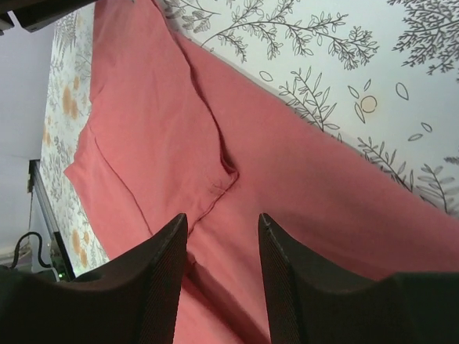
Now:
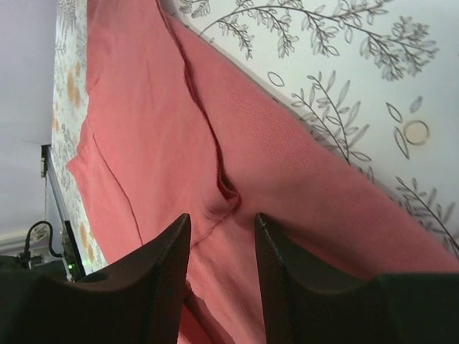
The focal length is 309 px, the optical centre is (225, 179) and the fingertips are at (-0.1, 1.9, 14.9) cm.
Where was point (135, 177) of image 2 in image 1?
[138, 171]
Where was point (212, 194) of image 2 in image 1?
[215, 171]
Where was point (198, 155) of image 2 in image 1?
[202, 141]
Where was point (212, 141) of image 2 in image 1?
[215, 128]
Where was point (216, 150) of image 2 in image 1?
[219, 135]
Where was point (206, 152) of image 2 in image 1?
[209, 137]
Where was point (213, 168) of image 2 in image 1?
[216, 149]
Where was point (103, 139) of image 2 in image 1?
[105, 141]
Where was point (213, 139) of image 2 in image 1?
[216, 126]
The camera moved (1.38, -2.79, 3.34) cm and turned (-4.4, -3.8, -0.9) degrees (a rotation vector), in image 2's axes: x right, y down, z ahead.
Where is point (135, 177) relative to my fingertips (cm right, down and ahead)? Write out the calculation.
Same point in image 1: (138, 171)
Lens distortion: small
Without the rotation = (138, 171) rotated by (4.4, 3.8, 0.9) degrees = (160, 146)
Shift in y = 146 - 177 = -31 px
Pixels from centre = 146 - 179 = -33 px
Depth = (focal length * move down - pixels from centre * move ahead) / shift = (309 * (-2.79) - (-33) * 3.34) / (-31) = (-862.11 - (-110.22)) / (-31) = -751.89 / (-31) = 24.3 cm
Right of the camera = (x - centre x) * depth / focal length = (135 - 225) * 24.3 / 309 = -7.1 cm
Down from the camera = (y - centre y) * depth / focal length = (177 - 179) * 24.3 / 309 = -0.2 cm
Offset = (right, down, depth) - fingertips = (-7.1, -0.2, 24.3) - (-0.1, 1.9, 14.9) = (-7.0, -2.1, 9.4) cm
Between the fingers? no
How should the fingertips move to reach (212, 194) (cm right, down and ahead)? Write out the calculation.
Same point in image 1: (215, 171)
Lens distortion: small
Without the rotation = (215, 171) rotated by (4.4, 3.8, 0.9) degrees = (236, 147)
Shift in y = 147 - 194 = -47 px
Pixels from centre = 147 - 179 = -32 px
Depth = (focal length * move down - pixels from centre * move ahead) / shift = (309 * (-2.79) - (-32) * 3.34) / (-47) = (-862.11 - (-106.88)) / (-47) = -755.23 / (-47) = 16.1 cm
Right of the camera = (x - centre x) * depth / focal length = (212 - 225) * 16.1 / 309 = -0.7 cm
Down from the camera = (y - centre y) * depth / focal length = (194 - 179) * 16.1 / 309 = 0.8 cm
Offset = (right, down, depth) - fingertips = (-0.7, 0.8, 16.1) - (-0.1, 1.9, 14.9) = (-0.6, -1.1, 1.2) cm
Between the fingers? no
